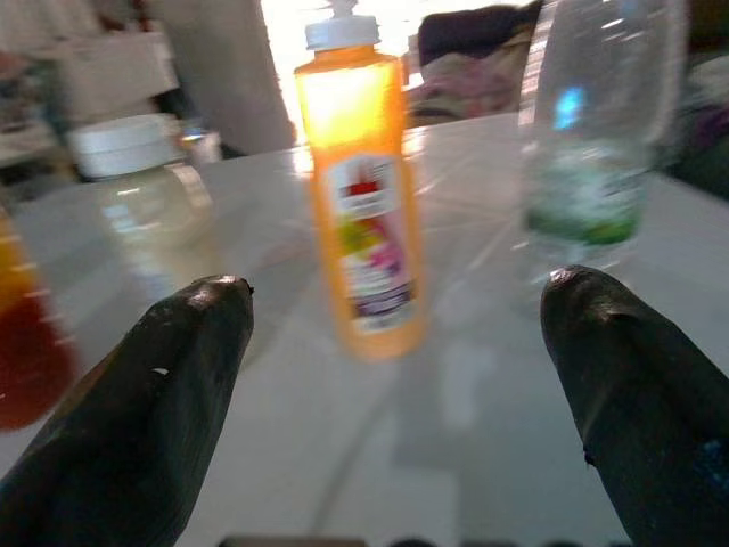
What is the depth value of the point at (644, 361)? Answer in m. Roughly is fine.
0.07 meters.

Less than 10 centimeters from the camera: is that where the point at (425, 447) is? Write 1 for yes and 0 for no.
0

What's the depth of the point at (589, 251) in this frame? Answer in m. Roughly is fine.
0.23 meters.

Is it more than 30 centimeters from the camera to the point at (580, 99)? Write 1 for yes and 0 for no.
0

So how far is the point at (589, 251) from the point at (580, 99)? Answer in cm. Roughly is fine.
7 centimeters.

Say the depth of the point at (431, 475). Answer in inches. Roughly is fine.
8 inches.

